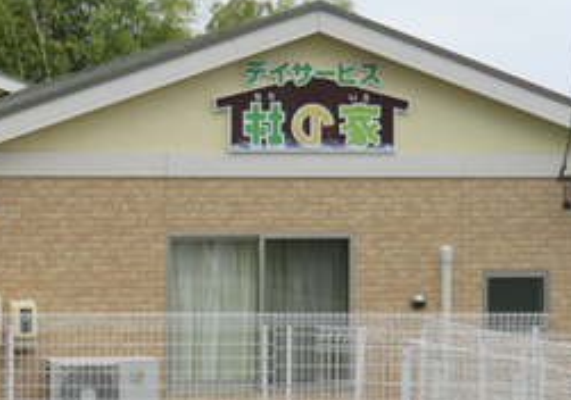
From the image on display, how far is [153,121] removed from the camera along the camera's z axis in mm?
12956

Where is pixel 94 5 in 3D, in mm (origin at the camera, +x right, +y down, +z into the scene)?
(-5428, -5536, 37238)

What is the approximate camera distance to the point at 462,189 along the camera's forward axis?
45.8 ft

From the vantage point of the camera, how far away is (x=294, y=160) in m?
13.4

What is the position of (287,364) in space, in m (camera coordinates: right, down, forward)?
(0.02, 1.55, 12.37)

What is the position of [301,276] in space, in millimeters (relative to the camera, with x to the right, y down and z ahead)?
(160, 784, 13579)

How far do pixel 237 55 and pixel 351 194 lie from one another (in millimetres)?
1881

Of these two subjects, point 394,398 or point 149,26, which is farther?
point 149,26

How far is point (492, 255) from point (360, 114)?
6.83 feet

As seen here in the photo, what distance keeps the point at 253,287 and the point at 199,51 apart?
8.08ft

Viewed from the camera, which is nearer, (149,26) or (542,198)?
(542,198)

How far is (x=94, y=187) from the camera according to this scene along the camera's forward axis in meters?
12.8

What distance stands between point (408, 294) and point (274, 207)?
5.61 ft

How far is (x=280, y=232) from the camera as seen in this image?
13352 mm

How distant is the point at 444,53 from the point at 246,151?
7.38 ft

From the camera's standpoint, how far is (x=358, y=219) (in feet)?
44.7

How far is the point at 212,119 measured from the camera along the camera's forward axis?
1315 centimetres

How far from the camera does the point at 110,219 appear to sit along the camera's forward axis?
12839 mm

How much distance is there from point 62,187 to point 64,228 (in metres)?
0.40

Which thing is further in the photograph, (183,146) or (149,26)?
(149,26)

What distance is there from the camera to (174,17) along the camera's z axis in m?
34.3
